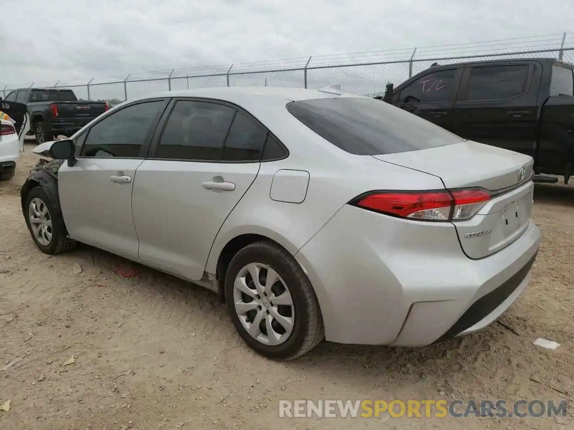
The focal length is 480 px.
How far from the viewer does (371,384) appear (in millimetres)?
2550

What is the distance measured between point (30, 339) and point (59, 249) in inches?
58.2

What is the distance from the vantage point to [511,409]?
7.58 ft

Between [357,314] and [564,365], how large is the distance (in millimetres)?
1285

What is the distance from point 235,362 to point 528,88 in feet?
17.8

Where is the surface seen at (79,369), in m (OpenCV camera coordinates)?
(-1.17, 0.87, 2.69)

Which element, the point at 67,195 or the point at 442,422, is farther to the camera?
the point at 67,195

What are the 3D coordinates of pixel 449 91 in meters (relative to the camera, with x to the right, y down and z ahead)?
(2.32, -1.75, 6.77)

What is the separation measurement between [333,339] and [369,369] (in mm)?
404

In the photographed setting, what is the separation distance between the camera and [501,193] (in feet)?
7.88

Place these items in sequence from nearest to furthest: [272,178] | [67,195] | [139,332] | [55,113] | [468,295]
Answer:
1. [468,295]
2. [272,178]
3. [139,332]
4. [67,195]
5. [55,113]

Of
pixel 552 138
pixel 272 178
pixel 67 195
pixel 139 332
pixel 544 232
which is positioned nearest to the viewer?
pixel 272 178

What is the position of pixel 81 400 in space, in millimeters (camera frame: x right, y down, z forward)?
(-1048, 945, 2433)

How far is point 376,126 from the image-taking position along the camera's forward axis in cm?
277

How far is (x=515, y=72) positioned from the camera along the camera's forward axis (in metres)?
6.31

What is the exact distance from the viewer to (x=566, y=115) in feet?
19.2

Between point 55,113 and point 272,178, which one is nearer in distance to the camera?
point 272,178

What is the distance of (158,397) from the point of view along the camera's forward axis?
96.6 inches

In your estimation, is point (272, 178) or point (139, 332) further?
point (139, 332)

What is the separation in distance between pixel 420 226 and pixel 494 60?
5.38 m

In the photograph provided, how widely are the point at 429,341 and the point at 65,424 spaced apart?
5.81ft

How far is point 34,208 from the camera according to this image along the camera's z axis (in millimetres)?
4439

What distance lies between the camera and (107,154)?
3687 millimetres
